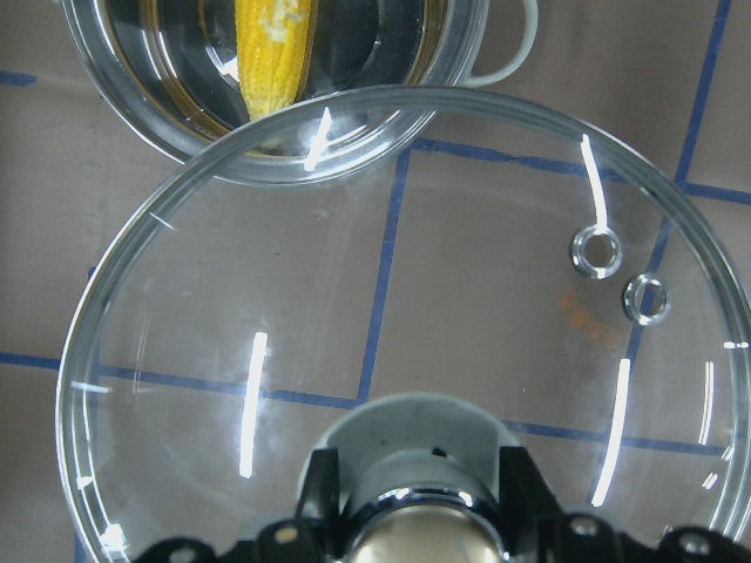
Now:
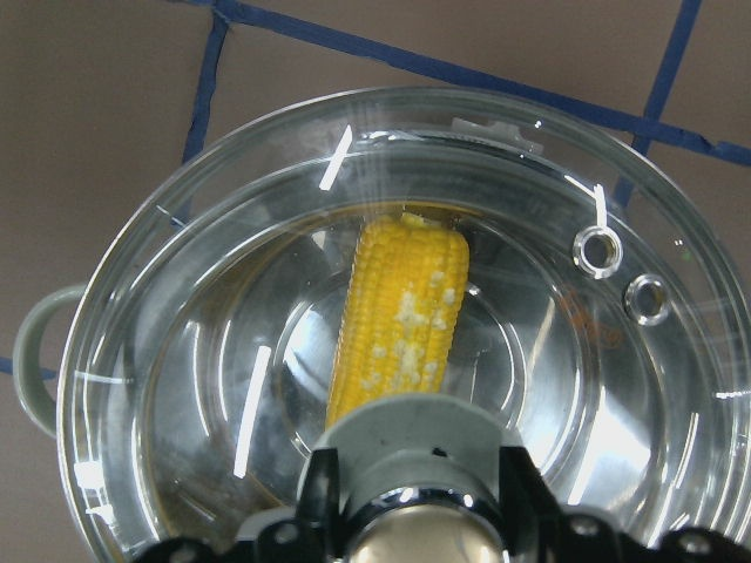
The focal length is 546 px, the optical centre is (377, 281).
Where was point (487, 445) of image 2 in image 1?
moved
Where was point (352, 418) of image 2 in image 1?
moved
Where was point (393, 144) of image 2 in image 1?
out of view
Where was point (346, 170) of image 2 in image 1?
out of view
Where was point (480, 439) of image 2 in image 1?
moved
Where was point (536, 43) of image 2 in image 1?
out of view
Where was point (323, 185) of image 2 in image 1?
out of view
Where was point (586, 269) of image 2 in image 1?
moved
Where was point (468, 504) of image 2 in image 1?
moved
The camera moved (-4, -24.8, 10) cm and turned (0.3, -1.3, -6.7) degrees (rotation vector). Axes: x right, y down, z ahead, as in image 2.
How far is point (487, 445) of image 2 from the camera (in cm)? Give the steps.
In image 1: it moved, so can't triangulate
Depth by eye ≈ 15.3 cm
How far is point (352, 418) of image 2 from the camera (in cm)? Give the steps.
In image 1: it moved, so can't triangulate
Depth by eye ≈ 15.8 cm
